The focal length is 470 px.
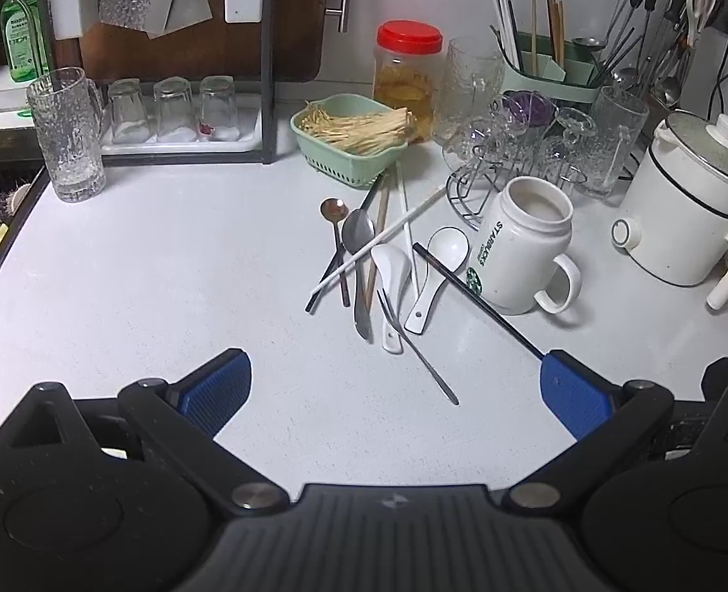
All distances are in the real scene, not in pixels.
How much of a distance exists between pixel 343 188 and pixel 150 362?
12.62 inches

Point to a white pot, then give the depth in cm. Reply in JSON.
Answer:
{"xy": [692, 202], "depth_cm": 44.6}

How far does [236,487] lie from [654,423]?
0.08 m

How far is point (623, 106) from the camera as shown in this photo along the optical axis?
1.895ft

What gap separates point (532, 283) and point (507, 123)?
0.21 m

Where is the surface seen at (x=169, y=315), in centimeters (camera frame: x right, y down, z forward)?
(-19.0, 2.2, 43.9)

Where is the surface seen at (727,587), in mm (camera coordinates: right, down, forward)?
(42, 37, 36)

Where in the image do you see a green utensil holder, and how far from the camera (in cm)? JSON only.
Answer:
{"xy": [550, 69], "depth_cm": 60.5}

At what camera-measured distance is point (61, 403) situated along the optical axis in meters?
0.08

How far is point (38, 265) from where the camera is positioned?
0.45m

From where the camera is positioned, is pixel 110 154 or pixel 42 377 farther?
pixel 110 154

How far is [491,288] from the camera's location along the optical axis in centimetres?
46.6

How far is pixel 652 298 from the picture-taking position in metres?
0.52

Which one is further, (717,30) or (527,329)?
(717,30)

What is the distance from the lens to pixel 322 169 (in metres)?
0.59

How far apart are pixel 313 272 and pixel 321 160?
0.534 feet

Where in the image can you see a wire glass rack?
(499, 164)

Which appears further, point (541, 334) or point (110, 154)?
point (110, 154)

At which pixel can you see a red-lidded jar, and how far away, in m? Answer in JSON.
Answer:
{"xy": [408, 66], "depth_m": 0.584}

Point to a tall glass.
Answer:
[69, 136]

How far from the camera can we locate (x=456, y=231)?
21.98 inches

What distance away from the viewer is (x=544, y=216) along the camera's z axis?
0.45 meters

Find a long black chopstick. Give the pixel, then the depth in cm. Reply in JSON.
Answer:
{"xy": [477, 300], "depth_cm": 48.2}
